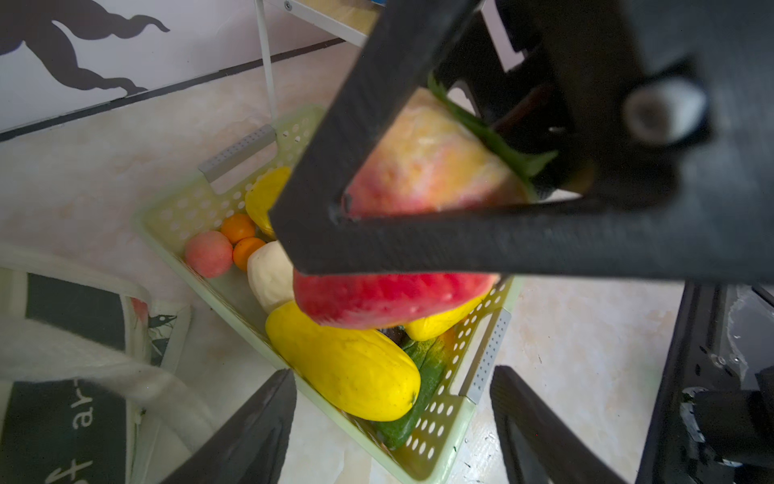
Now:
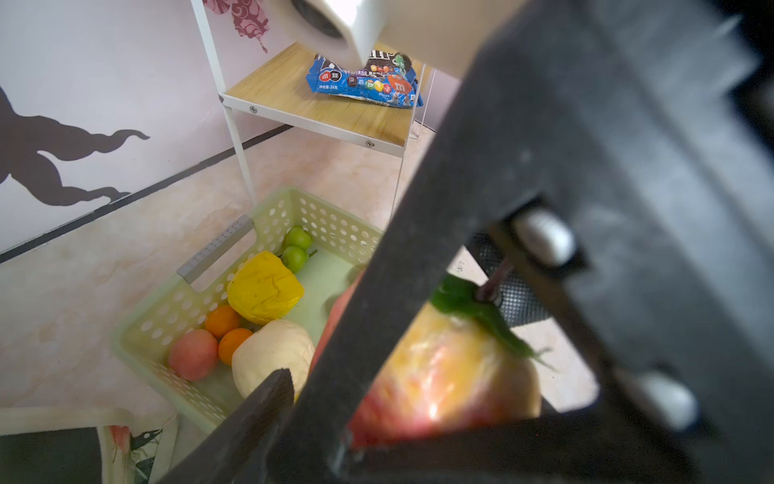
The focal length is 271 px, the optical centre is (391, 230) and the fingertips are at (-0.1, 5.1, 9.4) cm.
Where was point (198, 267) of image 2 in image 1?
[219, 167]
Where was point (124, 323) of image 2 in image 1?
[145, 208]
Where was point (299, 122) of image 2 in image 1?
[335, 27]
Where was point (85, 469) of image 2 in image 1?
[110, 326]
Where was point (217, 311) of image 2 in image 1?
[234, 219]
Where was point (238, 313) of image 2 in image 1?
[255, 223]
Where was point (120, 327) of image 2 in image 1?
[141, 210]
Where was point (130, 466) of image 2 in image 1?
[148, 339]
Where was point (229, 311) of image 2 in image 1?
[245, 219]
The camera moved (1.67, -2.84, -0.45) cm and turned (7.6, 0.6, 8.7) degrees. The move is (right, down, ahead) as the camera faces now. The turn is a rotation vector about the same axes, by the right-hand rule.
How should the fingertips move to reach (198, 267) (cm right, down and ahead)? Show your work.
In image 1: (219, 167)
Lens distortion: small, but non-square pixels can throw off triangulation
Depth by eye: about 25.4 cm
Right of the camera: about -18.1 cm
Down from the camera: about 3.3 cm
From the fingertips = (right, down, depth) - fingertips = (-18.1, 3.3, 25.4) - (-0.1, 5.1, 9.4) = (-18.0, -1.8, 16.0) cm
Is that point where the fingertips would close? no
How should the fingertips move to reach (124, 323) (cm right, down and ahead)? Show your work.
In image 1: (145, 208)
Lens distortion: small, but non-square pixels can throw off triangulation
Depth by eye: about 21.4 cm
Right of the camera: about -21.2 cm
Down from the camera: about 6.9 cm
From the fingertips = (right, down, depth) - fingertips = (-21.2, 6.9, 21.4) - (-0.1, 5.1, 9.4) = (-21.1, 1.8, 12.0) cm
Is that point where the fingertips would close? no
